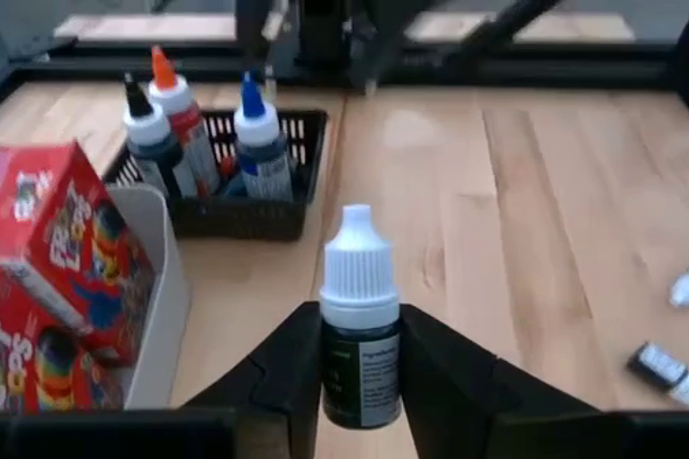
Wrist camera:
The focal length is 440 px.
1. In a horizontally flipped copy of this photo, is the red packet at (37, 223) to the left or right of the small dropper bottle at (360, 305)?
Right
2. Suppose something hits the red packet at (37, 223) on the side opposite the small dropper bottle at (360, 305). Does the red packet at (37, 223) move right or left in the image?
Right
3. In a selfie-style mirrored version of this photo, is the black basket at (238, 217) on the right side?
Yes
